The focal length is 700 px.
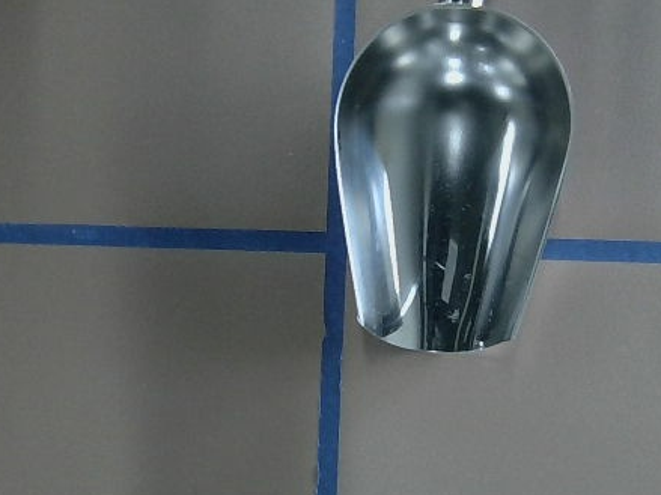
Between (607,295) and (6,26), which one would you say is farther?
(6,26)

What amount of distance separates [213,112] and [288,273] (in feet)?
0.278

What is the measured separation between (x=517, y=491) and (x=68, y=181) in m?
0.260

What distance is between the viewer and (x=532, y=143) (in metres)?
0.282

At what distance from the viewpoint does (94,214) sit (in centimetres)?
34.8

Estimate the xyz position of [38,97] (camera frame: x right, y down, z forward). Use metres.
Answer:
(-0.140, -0.072, 0.354)

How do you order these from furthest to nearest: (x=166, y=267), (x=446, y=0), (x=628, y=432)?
(x=166, y=267)
(x=628, y=432)
(x=446, y=0)

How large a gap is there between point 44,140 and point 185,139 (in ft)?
0.228

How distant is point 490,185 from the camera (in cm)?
28.8

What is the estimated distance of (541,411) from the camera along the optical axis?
0.314 meters

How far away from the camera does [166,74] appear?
0.346 m

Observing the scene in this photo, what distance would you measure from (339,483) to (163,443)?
0.285 ft

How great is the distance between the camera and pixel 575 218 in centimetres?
31.6

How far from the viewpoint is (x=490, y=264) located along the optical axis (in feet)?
0.957

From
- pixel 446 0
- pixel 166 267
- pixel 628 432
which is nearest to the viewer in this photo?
pixel 446 0

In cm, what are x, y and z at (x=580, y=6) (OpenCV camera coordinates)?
(11.6, -11.2, 32.0)

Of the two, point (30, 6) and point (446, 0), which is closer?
point (446, 0)

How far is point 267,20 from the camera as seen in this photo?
34.0cm

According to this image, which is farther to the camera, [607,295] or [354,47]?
[354,47]

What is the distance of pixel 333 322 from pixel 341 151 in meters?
0.084

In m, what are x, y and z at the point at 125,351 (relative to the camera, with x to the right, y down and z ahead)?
(-0.098, 0.050, 0.343)

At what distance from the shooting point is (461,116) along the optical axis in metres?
0.287

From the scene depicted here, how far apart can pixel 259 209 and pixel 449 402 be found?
0.420ft
